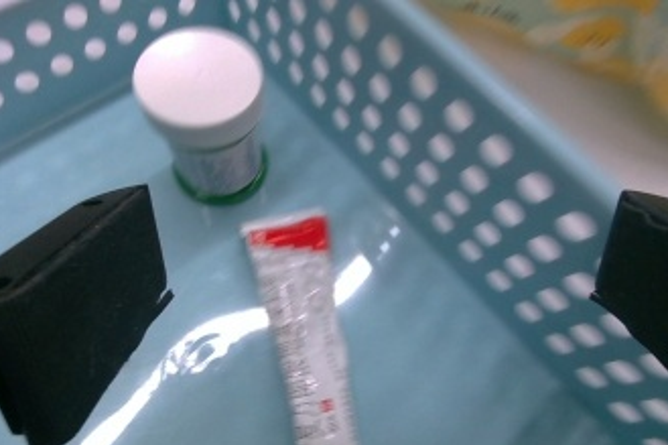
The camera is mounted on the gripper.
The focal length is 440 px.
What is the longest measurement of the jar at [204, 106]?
It's about 2.4 inches long.

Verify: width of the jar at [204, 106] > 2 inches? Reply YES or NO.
NO

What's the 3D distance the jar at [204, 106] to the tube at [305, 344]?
About 3.3 inches, straight-line.

